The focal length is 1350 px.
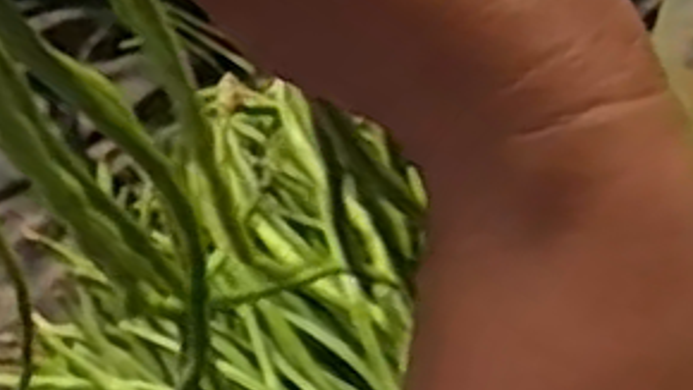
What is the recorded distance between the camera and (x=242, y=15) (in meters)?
0.22

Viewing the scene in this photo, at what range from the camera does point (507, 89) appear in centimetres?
20.8

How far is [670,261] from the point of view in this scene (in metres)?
0.21

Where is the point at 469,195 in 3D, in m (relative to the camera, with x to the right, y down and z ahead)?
(0.020, 0.000, 0.216)

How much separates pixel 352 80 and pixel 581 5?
0.04m

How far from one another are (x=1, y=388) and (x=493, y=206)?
22.40 inches

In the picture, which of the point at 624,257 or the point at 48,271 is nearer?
the point at 624,257

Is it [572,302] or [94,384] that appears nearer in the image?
[572,302]

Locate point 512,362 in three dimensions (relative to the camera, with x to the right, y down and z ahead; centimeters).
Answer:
(2.7, 2.7, 21.6)

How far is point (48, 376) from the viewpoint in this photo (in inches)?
28.13

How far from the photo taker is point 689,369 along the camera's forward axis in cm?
21.7

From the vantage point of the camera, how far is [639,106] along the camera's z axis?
21.5 cm

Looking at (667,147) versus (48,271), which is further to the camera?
(48,271)

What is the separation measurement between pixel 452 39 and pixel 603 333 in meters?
0.05

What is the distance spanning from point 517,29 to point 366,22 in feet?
0.08

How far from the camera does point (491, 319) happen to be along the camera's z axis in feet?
0.72

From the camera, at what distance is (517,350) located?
21.5 centimetres

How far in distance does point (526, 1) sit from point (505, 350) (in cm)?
5.6

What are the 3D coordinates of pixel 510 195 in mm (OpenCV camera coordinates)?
(26, 0, 211)

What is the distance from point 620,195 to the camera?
211mm
